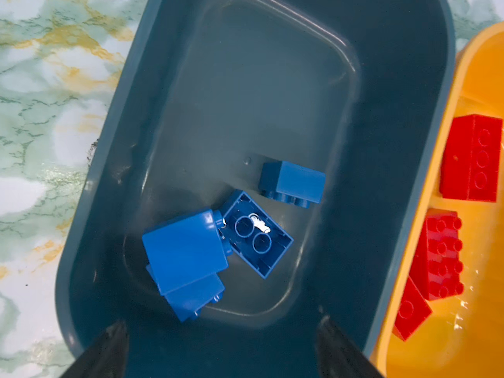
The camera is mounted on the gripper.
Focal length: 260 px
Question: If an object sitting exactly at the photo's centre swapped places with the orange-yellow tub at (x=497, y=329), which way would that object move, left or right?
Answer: Right

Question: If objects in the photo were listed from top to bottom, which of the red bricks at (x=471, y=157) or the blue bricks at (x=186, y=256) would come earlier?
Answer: The red bricks

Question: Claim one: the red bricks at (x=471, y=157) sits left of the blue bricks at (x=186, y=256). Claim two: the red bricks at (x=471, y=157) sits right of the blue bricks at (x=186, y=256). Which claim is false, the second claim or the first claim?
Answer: The first claim

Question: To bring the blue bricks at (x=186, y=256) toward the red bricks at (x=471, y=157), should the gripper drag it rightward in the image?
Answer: Yes

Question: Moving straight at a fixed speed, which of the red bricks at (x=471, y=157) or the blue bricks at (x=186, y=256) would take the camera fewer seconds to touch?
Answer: The blue bricks

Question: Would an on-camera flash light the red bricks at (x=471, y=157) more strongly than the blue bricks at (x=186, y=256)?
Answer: No

